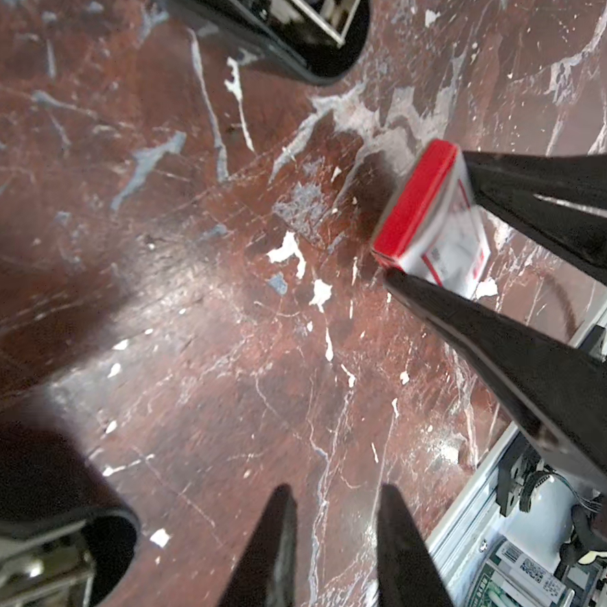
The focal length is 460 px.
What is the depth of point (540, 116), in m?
0.242
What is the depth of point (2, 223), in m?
0.086
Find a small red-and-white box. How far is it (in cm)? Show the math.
Location: (432, 243)
Opposite edges: (419, 277), (464, 161)
Size in the image = sqrt((464 - 419)^2 + (277 - 161)^2) = 124 px
Physical size: about 3.6 cm
Distance = focal length * physical size / size in the image = 460 * 3.6 / 124 = 13.4 cm
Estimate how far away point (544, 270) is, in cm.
31.7
